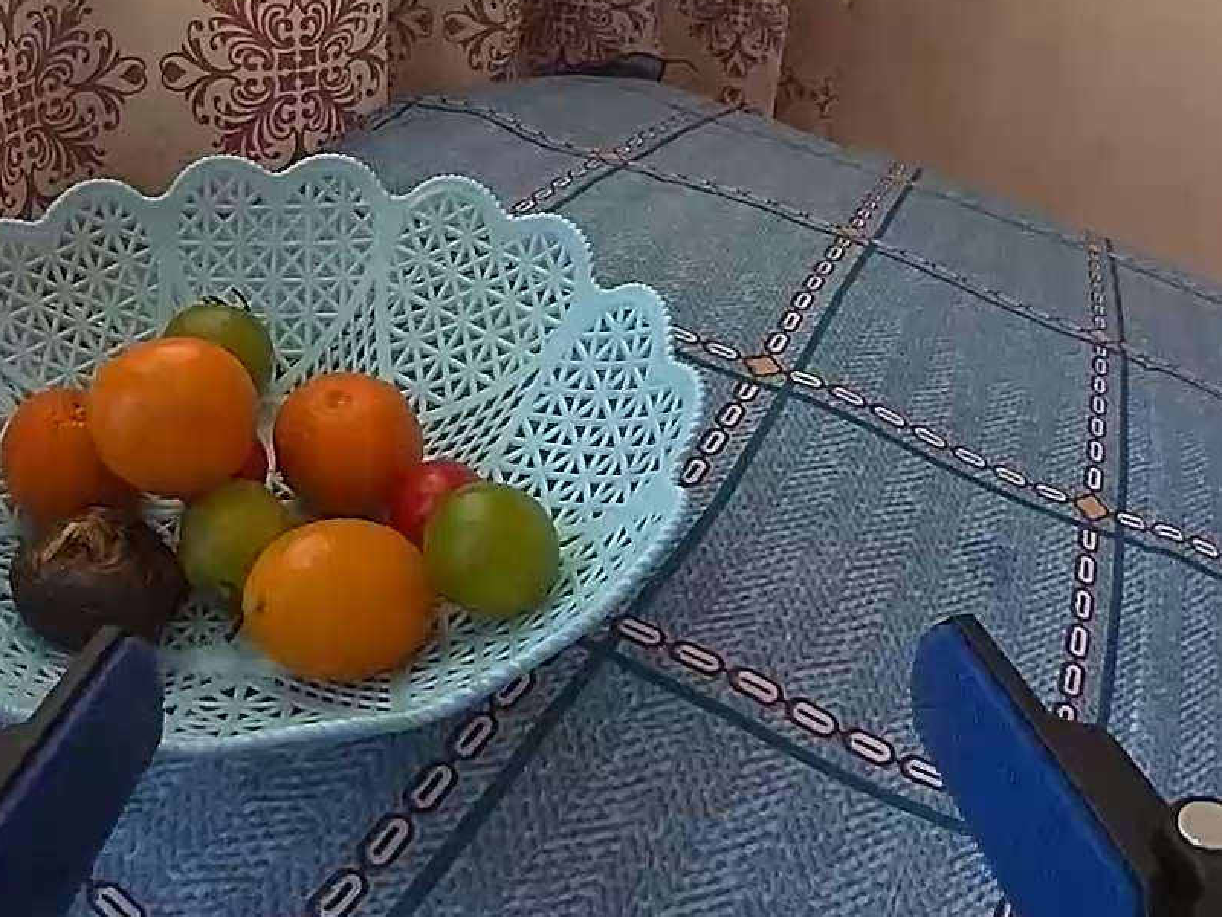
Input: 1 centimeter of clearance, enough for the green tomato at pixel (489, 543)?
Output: No.
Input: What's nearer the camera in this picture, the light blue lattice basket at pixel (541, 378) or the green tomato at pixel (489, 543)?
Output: green tomato
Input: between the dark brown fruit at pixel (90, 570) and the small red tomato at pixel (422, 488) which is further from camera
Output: small red tomato
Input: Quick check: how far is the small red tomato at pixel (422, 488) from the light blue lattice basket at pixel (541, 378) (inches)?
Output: 2.3
